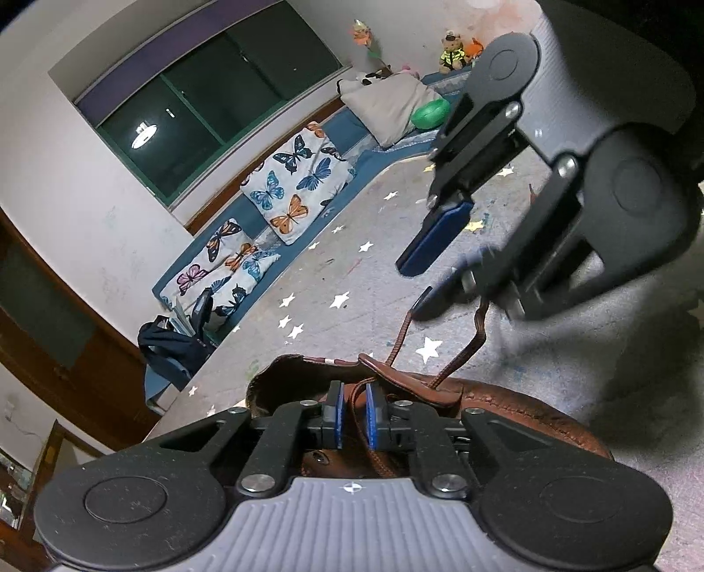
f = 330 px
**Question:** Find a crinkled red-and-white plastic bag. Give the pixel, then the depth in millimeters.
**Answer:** can't see any crinkled red-and-white plastic bag

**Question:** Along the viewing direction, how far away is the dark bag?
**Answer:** 1096 mm

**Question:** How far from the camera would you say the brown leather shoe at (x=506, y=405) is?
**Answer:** 150 mm

